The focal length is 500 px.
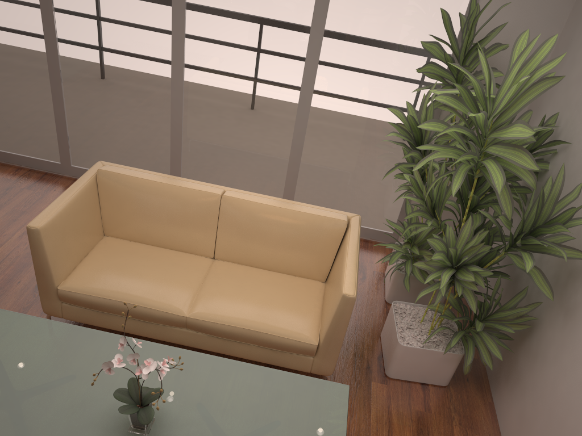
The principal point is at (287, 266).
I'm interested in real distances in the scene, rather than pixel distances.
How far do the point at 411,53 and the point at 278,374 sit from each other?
2.54 metres

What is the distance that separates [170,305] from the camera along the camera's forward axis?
2.87 meters

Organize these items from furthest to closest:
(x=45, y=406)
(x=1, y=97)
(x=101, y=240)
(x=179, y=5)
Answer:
(x=1, y=97)
(x=179, y=5)
(x=101, y=240)
(x=45, y=406)

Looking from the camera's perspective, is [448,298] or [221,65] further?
[221,65]

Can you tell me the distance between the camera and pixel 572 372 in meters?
2.41

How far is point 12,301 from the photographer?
10.7 feet

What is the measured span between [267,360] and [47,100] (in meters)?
3.00

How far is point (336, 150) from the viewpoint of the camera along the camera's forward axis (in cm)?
409

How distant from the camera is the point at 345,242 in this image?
9.87ft

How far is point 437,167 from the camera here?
2966 millimetres

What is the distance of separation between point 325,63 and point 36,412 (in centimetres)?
298

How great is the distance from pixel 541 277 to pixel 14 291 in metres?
3.19

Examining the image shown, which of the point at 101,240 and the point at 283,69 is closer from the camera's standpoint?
the point at 101,240

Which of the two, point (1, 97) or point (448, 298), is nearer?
point (448, 298)

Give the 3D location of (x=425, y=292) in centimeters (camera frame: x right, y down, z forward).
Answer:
(77, 14, 278)

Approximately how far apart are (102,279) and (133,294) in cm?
23

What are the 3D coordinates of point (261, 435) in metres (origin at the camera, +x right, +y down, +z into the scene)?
(-0.11, 0.71, 2.11)

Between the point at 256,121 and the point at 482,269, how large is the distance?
2.29 meters

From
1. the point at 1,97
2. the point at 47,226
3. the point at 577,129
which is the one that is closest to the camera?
the point at 47,226

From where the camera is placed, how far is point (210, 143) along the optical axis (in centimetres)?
422

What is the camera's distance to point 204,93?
3977 millimetres

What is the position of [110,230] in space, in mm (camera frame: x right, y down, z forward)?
(-1165, -240, 3305)

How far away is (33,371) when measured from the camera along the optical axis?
86.4 inches
